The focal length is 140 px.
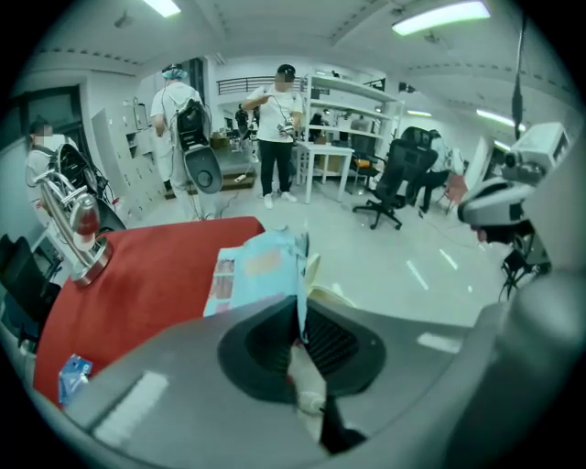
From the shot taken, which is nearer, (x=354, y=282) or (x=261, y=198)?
(x=354, y=282)

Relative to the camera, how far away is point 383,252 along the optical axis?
1265mm

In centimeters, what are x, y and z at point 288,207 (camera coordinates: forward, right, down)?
(183.5, -8.3, -28.9)

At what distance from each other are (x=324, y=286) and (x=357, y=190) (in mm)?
2080

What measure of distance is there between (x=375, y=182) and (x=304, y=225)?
992 mm

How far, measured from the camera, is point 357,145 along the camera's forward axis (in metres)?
2.098

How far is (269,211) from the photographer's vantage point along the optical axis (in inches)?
68.73

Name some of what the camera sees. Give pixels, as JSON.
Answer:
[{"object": "blue packet", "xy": [76, 377]}]

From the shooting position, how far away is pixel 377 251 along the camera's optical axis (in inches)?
50.09

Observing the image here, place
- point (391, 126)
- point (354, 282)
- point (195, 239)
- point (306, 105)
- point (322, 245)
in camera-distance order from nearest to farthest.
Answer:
point (195, 239) < point (354, 282) < point (322, 245) < point (306, 105) < point (391, 126)

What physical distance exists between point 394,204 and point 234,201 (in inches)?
81.66

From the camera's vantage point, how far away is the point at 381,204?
160.1cm

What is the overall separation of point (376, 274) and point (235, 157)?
4310 millimetres

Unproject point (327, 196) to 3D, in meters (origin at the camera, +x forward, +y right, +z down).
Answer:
(2.135, 0.513, -0.518)

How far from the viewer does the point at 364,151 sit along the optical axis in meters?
2.129

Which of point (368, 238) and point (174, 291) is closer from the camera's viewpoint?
point (174, 291)

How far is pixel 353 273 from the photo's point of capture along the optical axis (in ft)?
3.553

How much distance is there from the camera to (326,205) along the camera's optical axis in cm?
190.5
